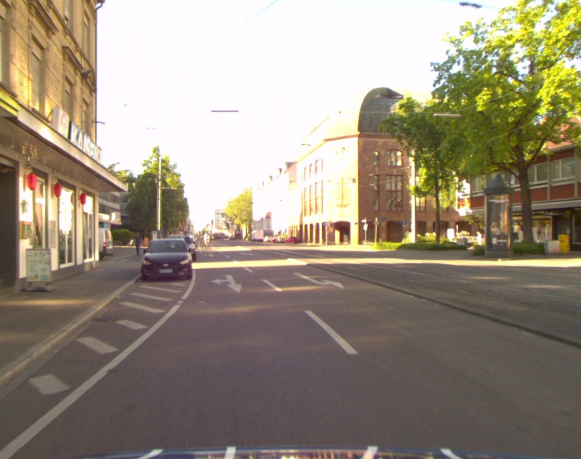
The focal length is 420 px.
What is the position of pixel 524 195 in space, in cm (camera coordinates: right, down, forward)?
(1628, -240, 3278)

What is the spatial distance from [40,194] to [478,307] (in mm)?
11876

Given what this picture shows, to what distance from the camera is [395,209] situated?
213 feet

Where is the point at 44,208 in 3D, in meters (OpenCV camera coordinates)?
(-7.47, -0.64, 11.67)

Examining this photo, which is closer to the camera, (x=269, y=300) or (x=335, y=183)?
(x=269, y=300)

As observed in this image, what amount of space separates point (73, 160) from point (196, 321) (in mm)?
6082

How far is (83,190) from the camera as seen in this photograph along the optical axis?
52.1 feet

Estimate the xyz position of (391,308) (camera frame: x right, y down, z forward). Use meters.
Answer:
(2.02, 1.68, 9.21)

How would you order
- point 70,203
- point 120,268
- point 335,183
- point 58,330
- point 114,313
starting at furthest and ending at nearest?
1. point 335,183
2. point 120,268
3. point 70,203
4. point 114,313
5. point 58,330

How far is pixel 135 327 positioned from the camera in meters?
7.28

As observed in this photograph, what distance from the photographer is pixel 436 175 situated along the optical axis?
41.4m

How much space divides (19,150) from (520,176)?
3267 centimetres

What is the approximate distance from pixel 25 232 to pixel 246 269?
949cm

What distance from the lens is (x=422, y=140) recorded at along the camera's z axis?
136 ft

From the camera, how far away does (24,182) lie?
10309 millimetres

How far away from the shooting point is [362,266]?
757 inches

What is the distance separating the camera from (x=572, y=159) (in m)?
35.0

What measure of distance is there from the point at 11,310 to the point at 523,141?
108 ft

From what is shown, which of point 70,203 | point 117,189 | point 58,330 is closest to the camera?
point 58,330

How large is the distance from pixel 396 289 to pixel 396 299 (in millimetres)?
1354

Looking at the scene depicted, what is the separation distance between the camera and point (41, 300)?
955 centimetres

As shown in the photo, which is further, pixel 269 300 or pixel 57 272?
pixel 57 272
